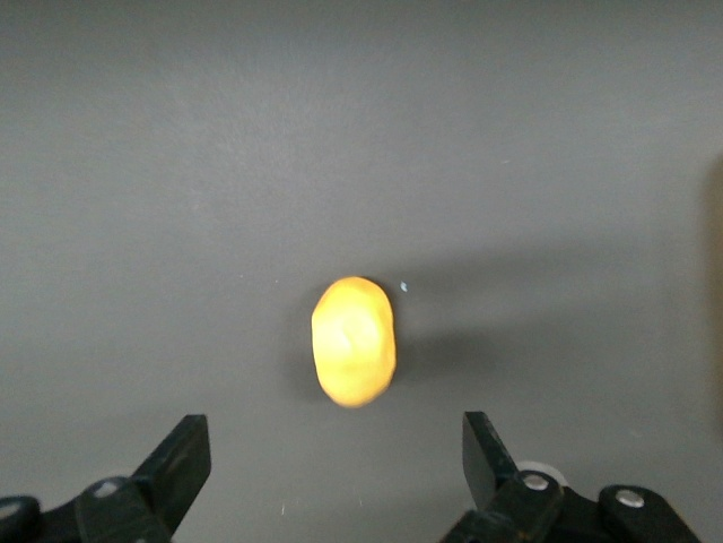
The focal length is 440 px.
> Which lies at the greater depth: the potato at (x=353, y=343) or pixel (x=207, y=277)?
pixel (x=207, y=277)
